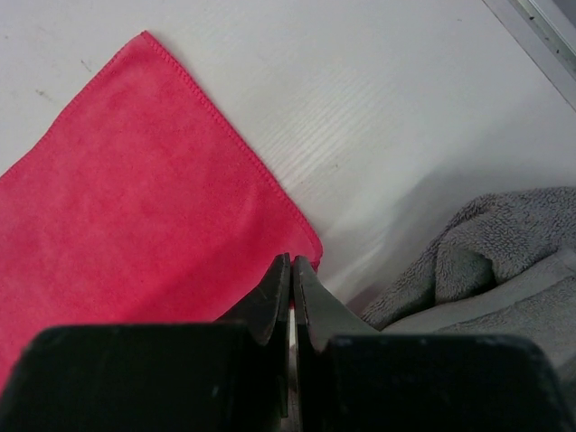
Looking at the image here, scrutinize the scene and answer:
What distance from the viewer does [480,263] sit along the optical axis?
16.6cm

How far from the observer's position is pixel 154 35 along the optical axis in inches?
9.89

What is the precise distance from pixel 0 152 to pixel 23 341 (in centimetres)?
15.1

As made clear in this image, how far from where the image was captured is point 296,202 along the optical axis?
0.246 meters

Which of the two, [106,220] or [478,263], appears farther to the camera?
[106,220]

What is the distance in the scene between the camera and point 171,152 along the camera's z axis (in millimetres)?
254

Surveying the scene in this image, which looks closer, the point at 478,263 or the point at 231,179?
the point at 478,263

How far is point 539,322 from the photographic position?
6.27 inches

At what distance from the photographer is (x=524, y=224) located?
0.151 meters

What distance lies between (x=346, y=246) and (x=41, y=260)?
0.237m

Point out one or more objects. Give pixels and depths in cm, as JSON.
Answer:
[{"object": "towel", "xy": [135, 199], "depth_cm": 26.2}]

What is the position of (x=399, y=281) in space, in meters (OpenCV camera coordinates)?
(0.063, 0.037, 0.200)

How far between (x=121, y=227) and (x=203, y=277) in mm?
72

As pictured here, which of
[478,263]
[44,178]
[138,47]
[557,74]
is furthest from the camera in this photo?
[44,178]

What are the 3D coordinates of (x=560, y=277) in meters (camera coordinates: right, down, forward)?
(0.115, 0.026, 0.146)

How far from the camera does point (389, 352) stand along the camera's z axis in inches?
1.26

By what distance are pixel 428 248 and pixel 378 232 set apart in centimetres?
5.4

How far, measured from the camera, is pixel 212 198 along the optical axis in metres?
0.252
